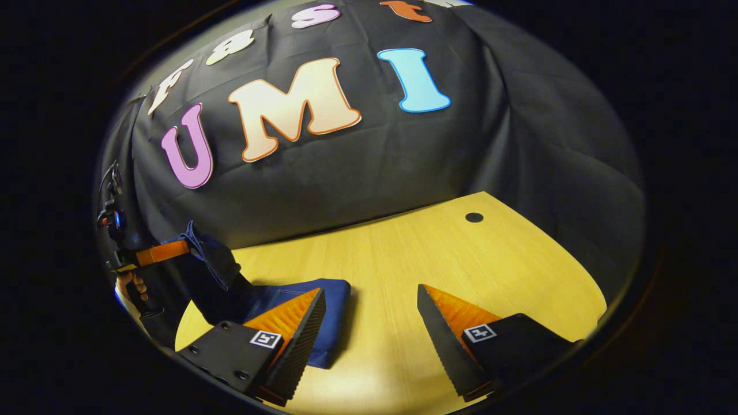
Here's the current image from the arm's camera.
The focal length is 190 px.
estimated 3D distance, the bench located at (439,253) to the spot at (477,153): 0.443 m
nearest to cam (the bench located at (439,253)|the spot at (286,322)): the spot at (286,322)
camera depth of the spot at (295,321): 0.091 m
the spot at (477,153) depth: 0.557 m
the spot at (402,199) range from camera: 0.611 m
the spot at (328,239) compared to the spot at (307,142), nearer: the spot at (307,142)
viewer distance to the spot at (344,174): 0.547 m
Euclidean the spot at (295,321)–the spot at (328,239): 0.535 m
